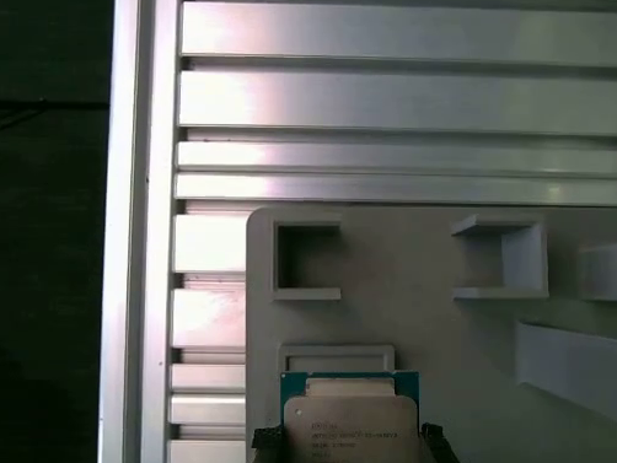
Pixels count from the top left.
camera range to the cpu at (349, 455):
14.8 centimeters
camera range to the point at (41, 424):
106.0 centimeters
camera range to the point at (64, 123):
115.1 centimeters
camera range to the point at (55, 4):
118.8 centimeters
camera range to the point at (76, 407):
106.4 centimeters
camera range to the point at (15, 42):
117.9 centimeters
